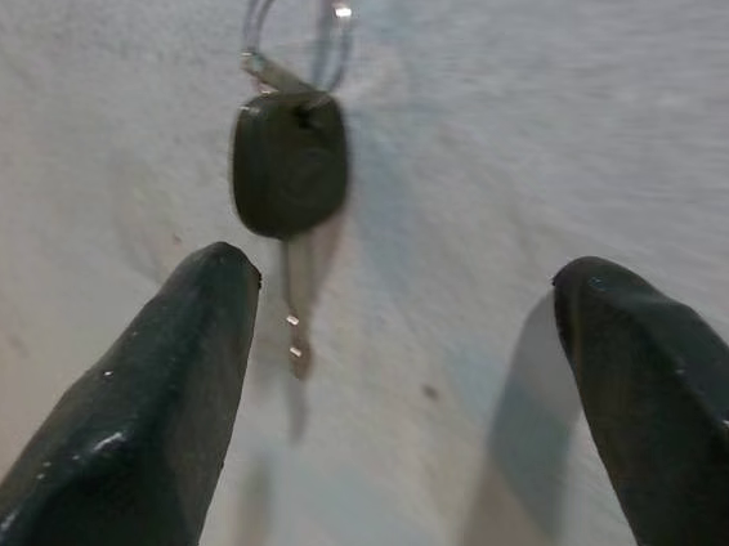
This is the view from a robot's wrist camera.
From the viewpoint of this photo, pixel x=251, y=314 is 10.0 cm away.
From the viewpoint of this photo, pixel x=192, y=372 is 6.8 cm away.
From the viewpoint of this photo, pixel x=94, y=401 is 6.1 cm away.
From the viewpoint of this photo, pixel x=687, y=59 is 7.8 cm away.
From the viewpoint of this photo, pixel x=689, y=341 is 6.9 cm away.
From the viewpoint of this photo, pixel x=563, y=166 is 9.4 cm away.
